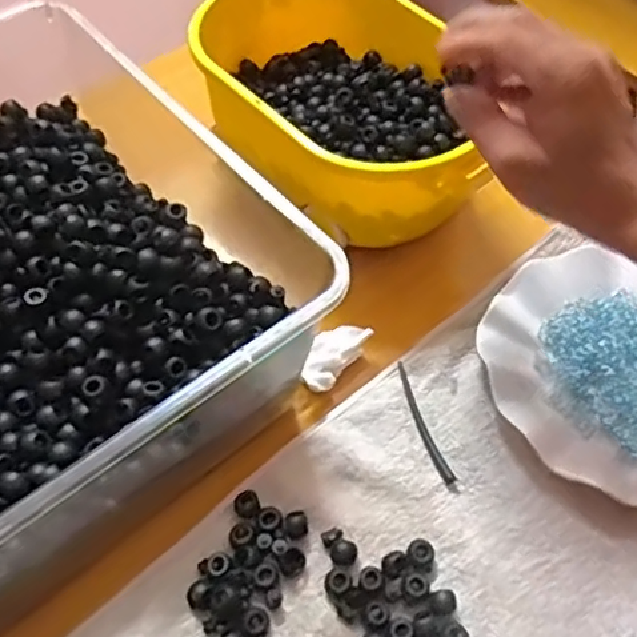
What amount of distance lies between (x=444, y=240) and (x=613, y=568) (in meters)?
0.269

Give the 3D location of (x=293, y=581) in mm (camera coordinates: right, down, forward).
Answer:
(-13, 145, 415)

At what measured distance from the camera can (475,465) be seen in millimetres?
452

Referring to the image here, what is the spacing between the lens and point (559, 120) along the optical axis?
0.350 meters

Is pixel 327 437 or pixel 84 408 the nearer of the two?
pixel 84 408

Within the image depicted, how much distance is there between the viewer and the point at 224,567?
409 mm

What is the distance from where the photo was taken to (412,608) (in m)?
0.401

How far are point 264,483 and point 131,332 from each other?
0.387 feet

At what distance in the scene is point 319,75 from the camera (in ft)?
1.953

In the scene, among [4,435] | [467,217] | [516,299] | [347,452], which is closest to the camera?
[4,435]

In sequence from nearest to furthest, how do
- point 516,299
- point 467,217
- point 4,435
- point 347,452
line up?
point 4,435
point 347,452
point 516,299
point 467,217

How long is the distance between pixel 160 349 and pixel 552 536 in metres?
0.251

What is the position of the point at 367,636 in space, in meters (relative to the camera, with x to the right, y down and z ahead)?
(0.026, 0.166, 0.393)

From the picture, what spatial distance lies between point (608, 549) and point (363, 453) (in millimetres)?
152

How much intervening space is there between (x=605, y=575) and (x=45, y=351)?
343 millimetres

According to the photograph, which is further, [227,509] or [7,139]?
[7,139]

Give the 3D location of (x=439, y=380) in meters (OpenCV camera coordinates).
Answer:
(0.080, 0.040, 0.485)

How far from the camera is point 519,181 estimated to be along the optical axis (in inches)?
14.70

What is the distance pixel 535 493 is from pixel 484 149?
207mm

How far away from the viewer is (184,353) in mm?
426

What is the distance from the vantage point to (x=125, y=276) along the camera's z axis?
44.1cm

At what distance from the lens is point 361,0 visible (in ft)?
1.893

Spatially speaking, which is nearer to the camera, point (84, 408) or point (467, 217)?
point (84, 408)
